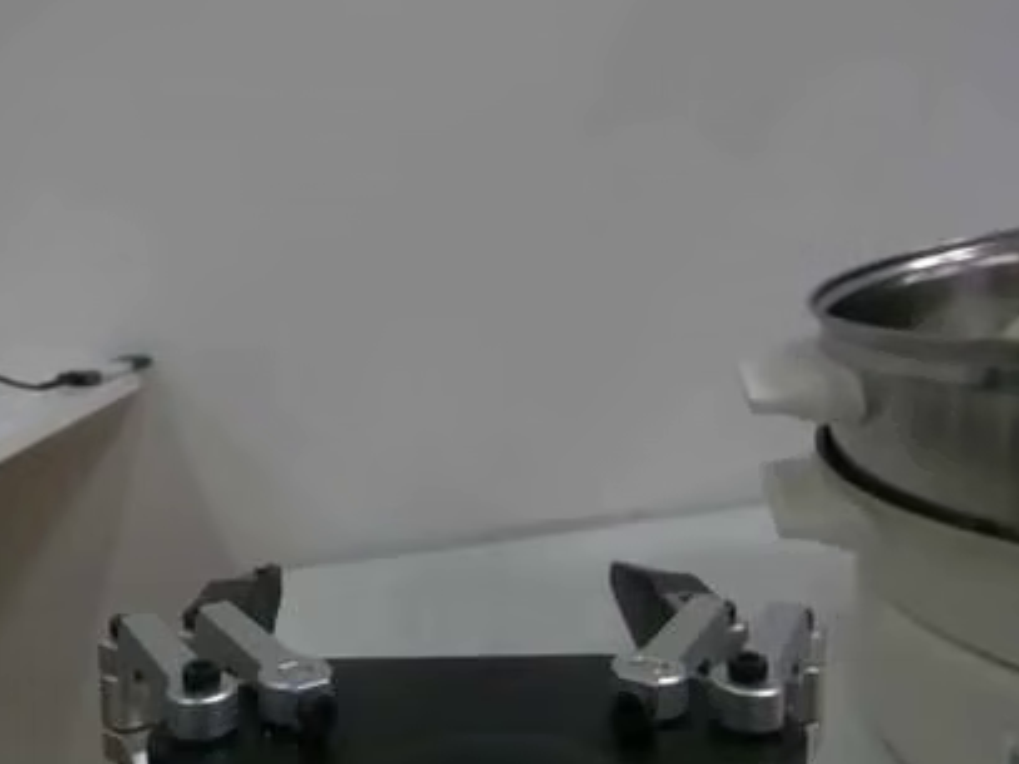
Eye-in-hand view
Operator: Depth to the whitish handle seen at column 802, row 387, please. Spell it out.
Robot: thirty-six centimetres
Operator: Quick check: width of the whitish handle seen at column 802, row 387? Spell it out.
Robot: five centimetres
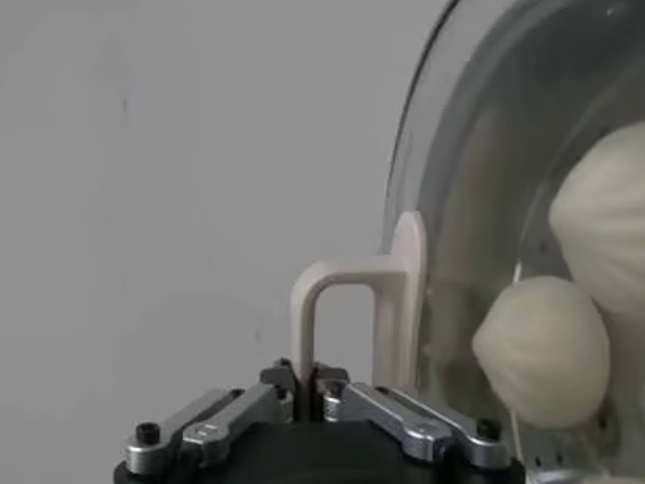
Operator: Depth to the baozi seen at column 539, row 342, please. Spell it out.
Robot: twenty-six centimetres
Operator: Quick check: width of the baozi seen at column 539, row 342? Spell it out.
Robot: six centimetres
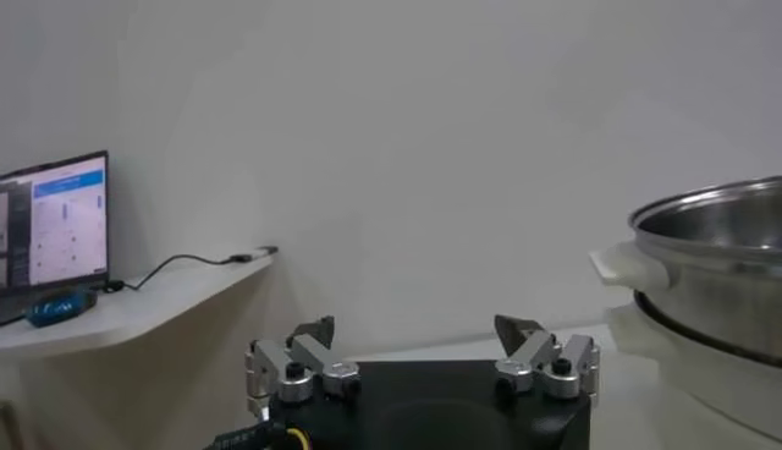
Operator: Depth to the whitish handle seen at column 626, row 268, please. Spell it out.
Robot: thirty-two centimetres
